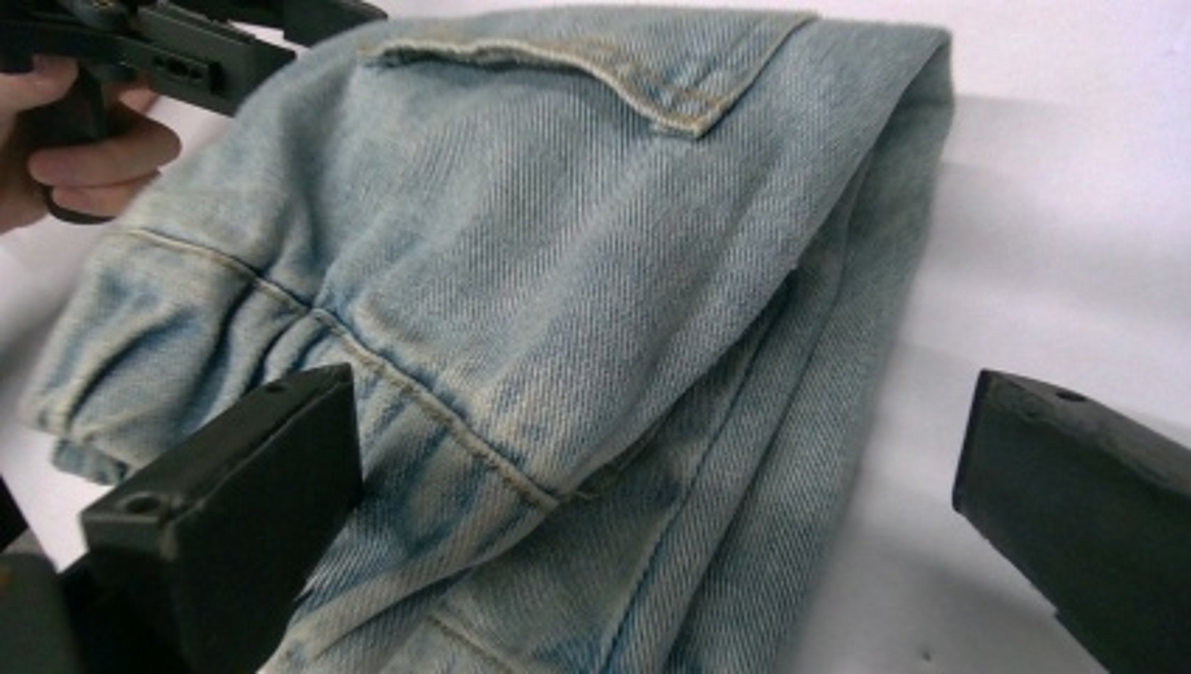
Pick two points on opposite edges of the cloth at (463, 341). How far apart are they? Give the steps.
True span: about 17.1 cm
Opposite edges: (49, 341), (891, 341)
Apparent span = 891 - 49 = 842 px
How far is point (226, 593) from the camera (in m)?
0.06
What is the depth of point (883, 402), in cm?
12.3
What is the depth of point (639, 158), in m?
0.11
